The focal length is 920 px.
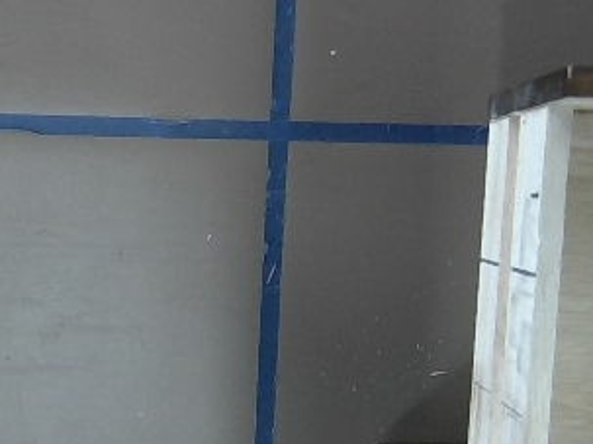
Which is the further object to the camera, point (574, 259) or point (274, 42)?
point (274, 42)

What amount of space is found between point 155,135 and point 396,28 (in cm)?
12.9

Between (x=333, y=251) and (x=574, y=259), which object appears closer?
(x=574, y=259)

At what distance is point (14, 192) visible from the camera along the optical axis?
17.91 inches

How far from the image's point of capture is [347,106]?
0.465 meters

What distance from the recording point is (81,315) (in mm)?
467

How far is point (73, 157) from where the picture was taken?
45.5 centimetres

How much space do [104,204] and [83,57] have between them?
0.241ft

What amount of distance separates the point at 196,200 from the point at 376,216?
0.092 m

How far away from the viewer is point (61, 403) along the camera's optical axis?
47.3cm

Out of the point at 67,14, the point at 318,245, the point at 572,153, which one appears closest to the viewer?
the point at 572,153

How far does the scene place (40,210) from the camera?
1.501 ft

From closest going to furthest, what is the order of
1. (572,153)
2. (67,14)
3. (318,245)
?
1. (572,153)
2. (67,14)
3. (318,245)

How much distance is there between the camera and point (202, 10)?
45.2 centimetres

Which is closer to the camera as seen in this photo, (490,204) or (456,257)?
(490,204)

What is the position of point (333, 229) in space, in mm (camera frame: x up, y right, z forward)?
(-4, 19, 473)

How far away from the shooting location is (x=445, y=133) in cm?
47.2

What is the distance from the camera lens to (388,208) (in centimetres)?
47.4

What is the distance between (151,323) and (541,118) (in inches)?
9.23

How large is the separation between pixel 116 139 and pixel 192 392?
138mm

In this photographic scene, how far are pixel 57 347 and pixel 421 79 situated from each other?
230mm

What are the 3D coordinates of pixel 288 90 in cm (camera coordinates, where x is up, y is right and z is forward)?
(6.5, -0.4, 46.1)

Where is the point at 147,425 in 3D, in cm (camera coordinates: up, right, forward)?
(-10.9, -7.9, 47.9)
